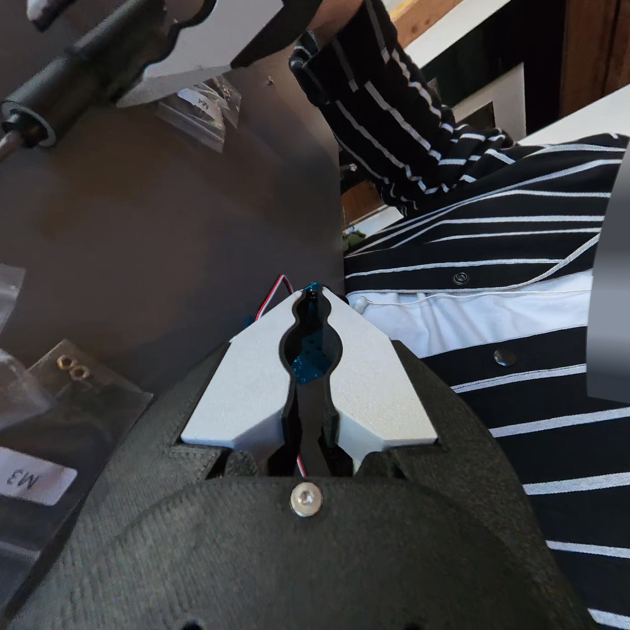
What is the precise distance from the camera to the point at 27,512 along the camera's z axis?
0.265 feet

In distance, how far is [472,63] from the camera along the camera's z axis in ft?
11.62

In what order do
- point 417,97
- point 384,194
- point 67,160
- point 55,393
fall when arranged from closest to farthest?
point 55,393
point 67,160
point 417,97
point 384,194

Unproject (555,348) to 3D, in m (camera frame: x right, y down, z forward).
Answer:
(0.181, 0.026, 0.200)

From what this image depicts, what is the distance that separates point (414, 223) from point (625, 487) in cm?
27.3

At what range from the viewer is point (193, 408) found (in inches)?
2.84

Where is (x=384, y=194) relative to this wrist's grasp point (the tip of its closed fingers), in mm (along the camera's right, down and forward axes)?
(102, -162, 233)

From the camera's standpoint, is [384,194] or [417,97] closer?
[417,97]

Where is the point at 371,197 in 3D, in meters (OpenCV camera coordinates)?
(0.751, -1.557, 3.508)

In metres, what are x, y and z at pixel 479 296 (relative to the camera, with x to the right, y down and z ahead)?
(0.152, -0.017, 0.245)

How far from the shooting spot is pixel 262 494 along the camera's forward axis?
5.1 cm

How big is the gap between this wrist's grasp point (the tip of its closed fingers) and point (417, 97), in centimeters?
26.3

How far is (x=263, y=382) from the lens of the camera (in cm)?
8.0

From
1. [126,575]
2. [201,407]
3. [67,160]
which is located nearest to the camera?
[126,575]

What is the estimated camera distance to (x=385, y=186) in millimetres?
369

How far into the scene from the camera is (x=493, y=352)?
216 mm

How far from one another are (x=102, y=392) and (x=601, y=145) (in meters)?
0.46

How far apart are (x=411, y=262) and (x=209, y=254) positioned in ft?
0.68

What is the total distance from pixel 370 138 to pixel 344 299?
0.608 ft

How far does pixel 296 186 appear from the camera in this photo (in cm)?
29.1

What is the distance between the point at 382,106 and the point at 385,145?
0.04 m

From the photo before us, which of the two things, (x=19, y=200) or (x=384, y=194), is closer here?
(x=19, y=200)

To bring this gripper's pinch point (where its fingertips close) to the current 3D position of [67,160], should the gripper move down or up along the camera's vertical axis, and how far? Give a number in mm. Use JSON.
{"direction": "up", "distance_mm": 53}

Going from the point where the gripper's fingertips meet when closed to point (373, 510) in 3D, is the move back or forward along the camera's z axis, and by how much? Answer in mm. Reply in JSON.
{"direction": "back", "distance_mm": 104}

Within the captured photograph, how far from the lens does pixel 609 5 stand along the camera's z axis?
105.93 inches

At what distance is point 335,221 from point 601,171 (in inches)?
10.42

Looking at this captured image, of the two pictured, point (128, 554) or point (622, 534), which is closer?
point (128, 554)
